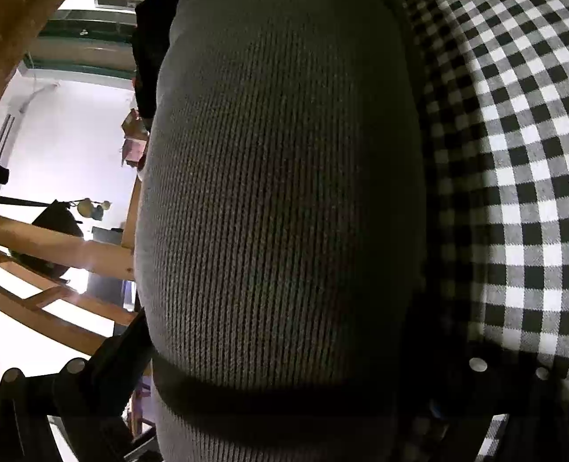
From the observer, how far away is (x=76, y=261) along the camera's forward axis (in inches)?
24.54

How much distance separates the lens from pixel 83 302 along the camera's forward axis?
58.1 centimetres

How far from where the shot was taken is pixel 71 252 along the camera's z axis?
616 mm

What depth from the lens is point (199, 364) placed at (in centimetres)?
7.5

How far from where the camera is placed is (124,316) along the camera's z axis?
621 mm

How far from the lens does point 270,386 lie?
0.234ft

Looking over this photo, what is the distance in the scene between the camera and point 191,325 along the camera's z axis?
0.252 ft

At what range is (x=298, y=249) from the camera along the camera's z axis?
0.230 ft

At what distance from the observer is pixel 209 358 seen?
0.245ft
